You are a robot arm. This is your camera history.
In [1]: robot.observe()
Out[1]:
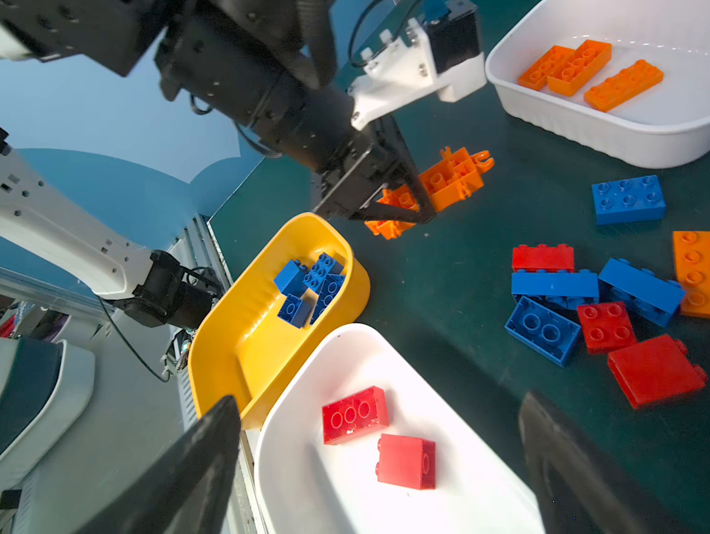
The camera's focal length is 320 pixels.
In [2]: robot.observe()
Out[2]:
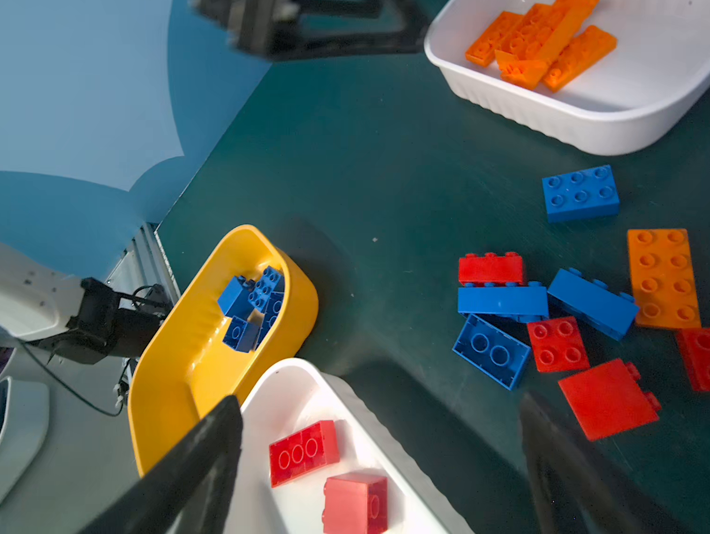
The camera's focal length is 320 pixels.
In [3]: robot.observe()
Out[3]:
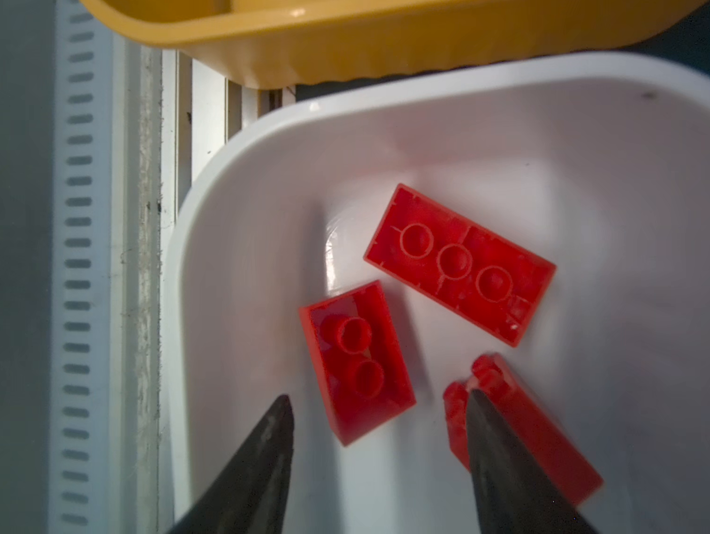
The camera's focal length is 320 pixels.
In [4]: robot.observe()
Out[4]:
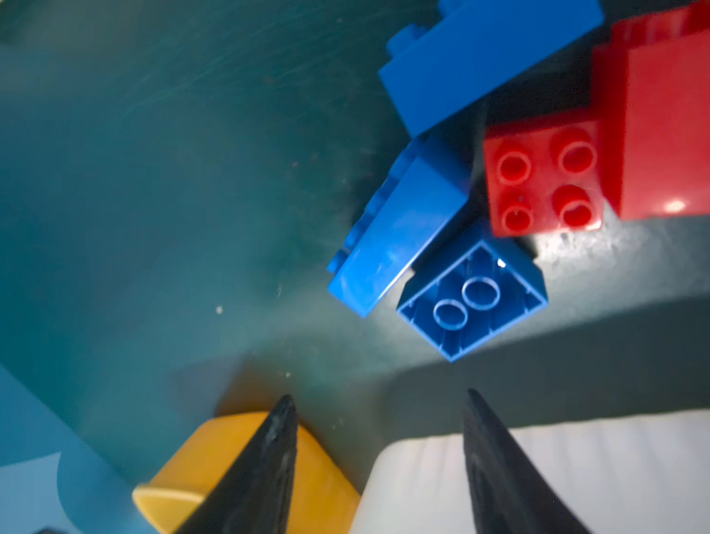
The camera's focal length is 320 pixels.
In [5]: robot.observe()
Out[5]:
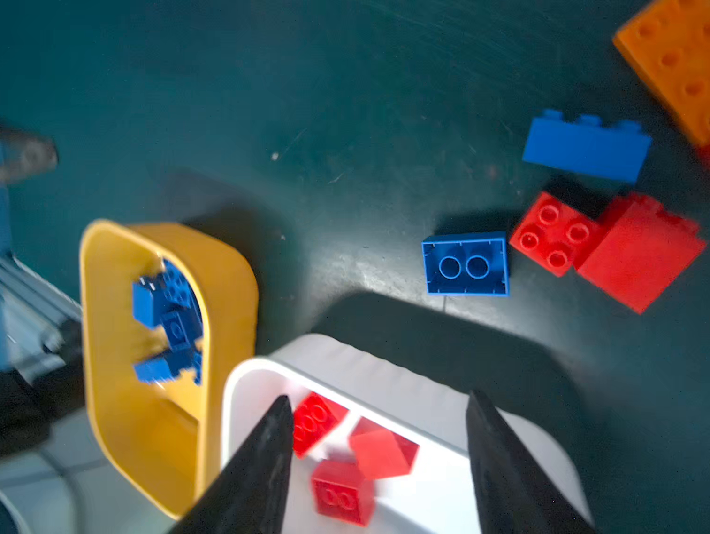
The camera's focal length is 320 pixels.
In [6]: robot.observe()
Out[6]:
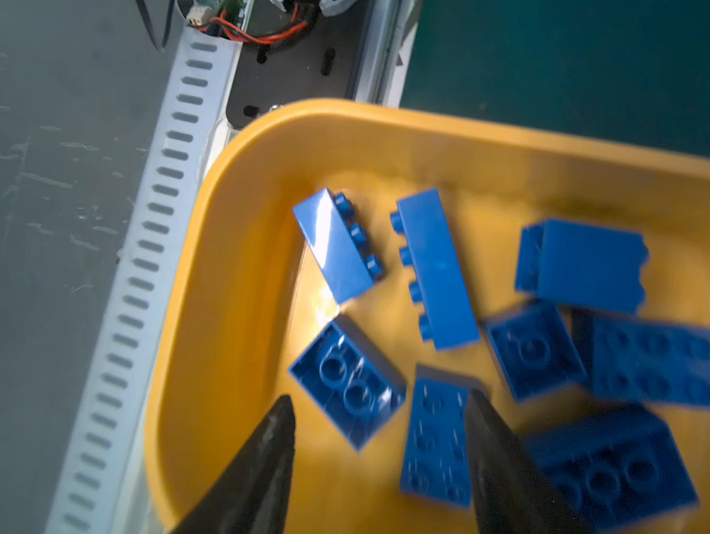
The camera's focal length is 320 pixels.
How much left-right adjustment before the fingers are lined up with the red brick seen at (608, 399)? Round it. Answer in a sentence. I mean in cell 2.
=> In the left-right direction, the red brick seen at (608, 399) is displaced from the claw by 14 cm right.
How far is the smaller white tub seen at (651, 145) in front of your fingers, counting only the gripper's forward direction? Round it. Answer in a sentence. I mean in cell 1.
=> Along the gripper's pointing direction, the smaller white tub seen at (651, 145) lies ahead of the fingertips by 21 cm.
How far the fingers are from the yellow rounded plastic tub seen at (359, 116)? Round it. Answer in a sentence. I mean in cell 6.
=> From the fingertips, the distance to the yellow rounded plastic tub seen at (359, 116) comes to 9 cm.
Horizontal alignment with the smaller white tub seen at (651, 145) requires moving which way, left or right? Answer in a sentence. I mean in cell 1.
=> The side of the gripper that the smaller white tub seen at (651, 145) is on is the right.
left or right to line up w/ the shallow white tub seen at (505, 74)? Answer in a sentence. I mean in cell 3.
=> The shallow white tub seen at (505, 74) is positioned to the gripper's right.
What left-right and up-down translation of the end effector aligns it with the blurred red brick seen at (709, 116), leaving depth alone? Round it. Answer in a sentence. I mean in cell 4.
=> Before approaching the blurred red brick seen at (709, 116), the arm must first move 7 cm right and 8 cm up.
